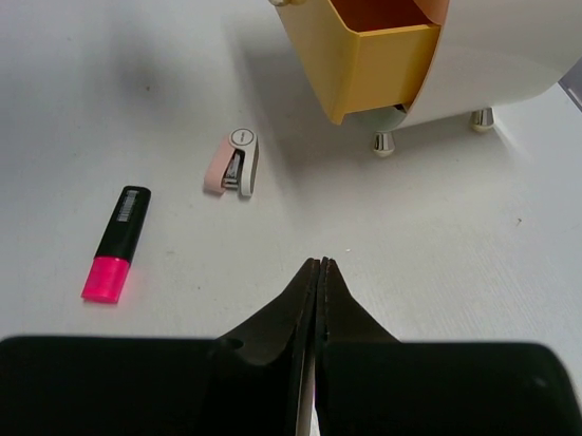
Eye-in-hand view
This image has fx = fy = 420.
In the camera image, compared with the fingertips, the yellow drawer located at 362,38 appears higher.
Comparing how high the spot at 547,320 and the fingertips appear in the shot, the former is lower.
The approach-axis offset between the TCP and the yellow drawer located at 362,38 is 16.9 cm.
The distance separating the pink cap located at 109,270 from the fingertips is 24.2 cm.
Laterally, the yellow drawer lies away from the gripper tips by 2.0 cm to the right.
